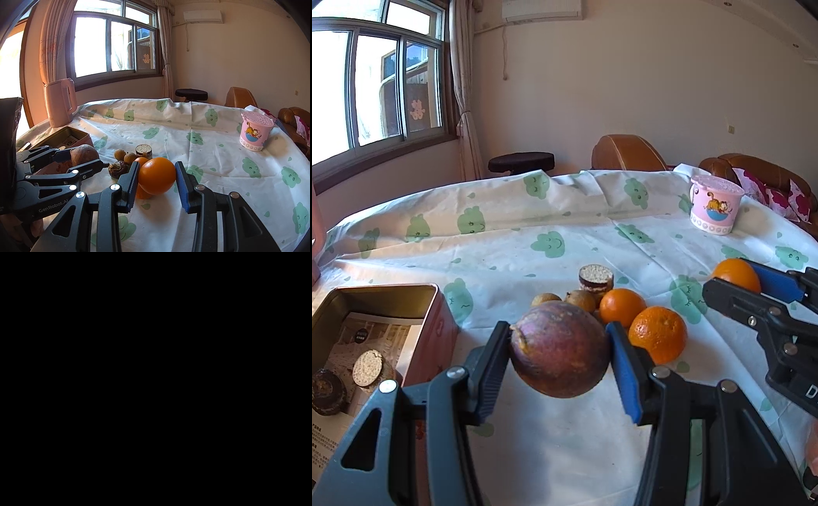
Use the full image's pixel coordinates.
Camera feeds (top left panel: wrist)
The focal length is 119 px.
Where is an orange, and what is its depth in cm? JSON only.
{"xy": [157, 175], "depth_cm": 10.0}
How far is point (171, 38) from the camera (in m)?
1.950
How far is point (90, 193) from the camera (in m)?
0.161
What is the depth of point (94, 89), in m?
1.202
